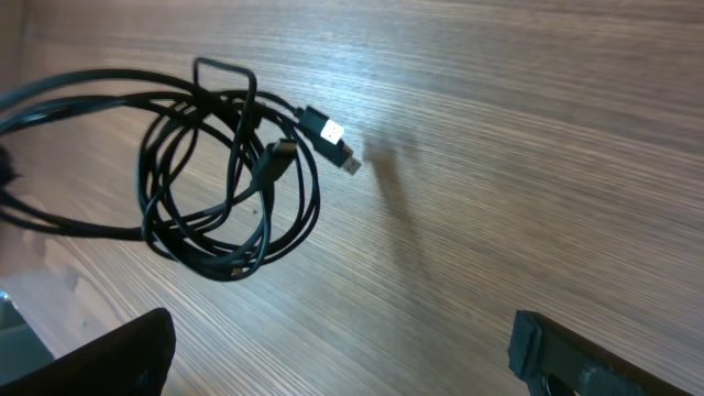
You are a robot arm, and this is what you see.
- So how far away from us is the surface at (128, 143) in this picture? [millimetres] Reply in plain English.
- The distance from the camera to the surface at (128, 143) is 482 millimetres.
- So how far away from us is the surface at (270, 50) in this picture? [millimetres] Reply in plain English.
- The distance from the camera to the surface at (270, 50) is 351 millimetres.
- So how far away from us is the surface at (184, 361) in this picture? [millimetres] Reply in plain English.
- The distance from the camera to the surface at (184, 361) is 427 millimetres.
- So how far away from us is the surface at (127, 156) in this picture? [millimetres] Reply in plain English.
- The distance from the camera to the surface at (127, 156) is 484 millimetres.
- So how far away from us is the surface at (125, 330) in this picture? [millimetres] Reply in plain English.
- The distance from the camera to the surface at (125, 330) is 77 millimetres.
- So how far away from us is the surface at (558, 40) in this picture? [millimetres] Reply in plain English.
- The distance from the camera to the surface at (558, 40) is 227 millimetres.
